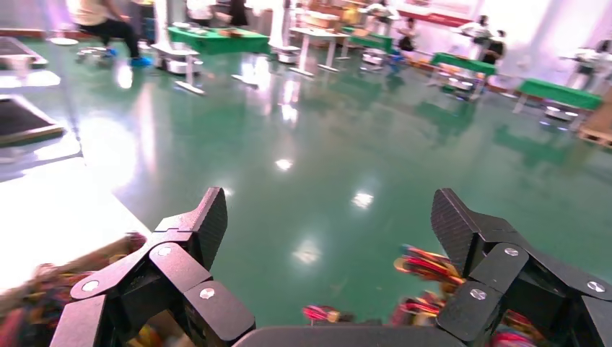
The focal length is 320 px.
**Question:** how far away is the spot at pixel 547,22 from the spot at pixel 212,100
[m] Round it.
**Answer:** That's roughly 4.37m.

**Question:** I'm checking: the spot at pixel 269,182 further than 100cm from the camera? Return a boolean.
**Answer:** True

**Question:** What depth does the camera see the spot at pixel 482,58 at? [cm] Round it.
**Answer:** The camera is 434cm from the spot at pixel 482,58.

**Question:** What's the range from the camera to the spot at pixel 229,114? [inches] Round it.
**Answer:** Around 111in.

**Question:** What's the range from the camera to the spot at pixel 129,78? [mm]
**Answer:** Roughly 3215mm from the viewpoint.

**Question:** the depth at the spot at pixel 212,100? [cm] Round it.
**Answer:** It's 302cm away.

